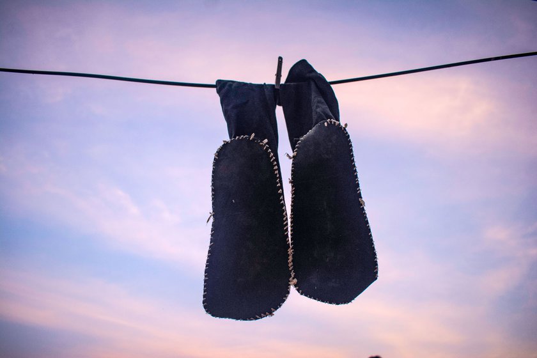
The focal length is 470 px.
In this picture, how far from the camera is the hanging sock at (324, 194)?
63.7 cm
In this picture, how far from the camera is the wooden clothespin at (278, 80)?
78.1 cm
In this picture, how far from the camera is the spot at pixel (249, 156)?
66.4 cm
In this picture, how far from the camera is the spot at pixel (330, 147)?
64.5 cm
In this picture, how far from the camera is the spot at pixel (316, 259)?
62.3 cm
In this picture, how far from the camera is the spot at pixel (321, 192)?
63.9 cm
